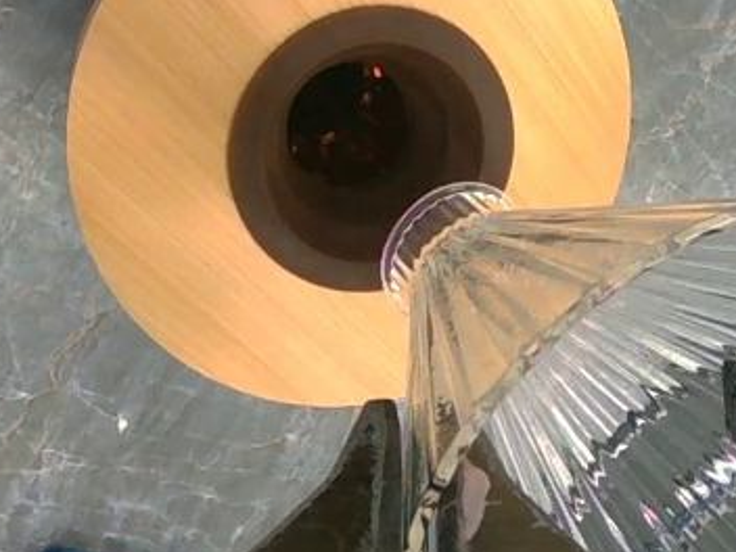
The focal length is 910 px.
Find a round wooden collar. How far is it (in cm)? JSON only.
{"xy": [180, 109], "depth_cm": 16.9}
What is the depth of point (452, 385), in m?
0.122
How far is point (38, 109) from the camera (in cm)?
24.9
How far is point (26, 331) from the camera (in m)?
0.274
